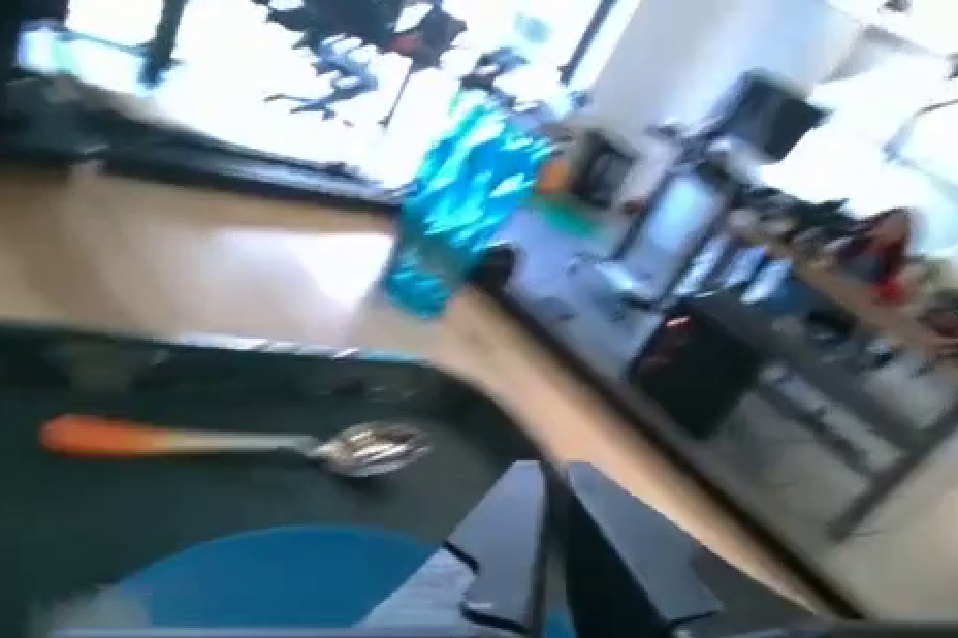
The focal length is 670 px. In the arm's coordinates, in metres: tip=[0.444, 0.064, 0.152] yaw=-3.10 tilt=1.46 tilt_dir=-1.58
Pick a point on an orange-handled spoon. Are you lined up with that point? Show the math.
Orange-handled spoon: at (236, 438)
Spot straight below the gripper: below the picture
Offset right in the picture ≈ -0.072 m
Offset up in the picture ≈ 0.174 m
Picture right, in the arm's axes = (cos(yaw), sin(yaw)) = (cos(-3.10), sin(-3.10)) = (-0.999, -0.042)
Picture up, in the arm's axes = (-sin(yaw), cos(yaw)) = (0.042, -0.999)
Move = offset right × picture right + offset up × picture up = -0.072 × (-0.999, -0.042) + 0.174 × (0.042, -0.999) = (0.079, -0.171) m
Target = tip + move = (0.444, 0.064) + (0.079, -0.171) = (0.523, -0.107) m
Length of the move = √(0.079² + (-0.171)²) = 0.188 m
Lined up (within 0.02 m)? 0.188 ≥ 0.02, so no
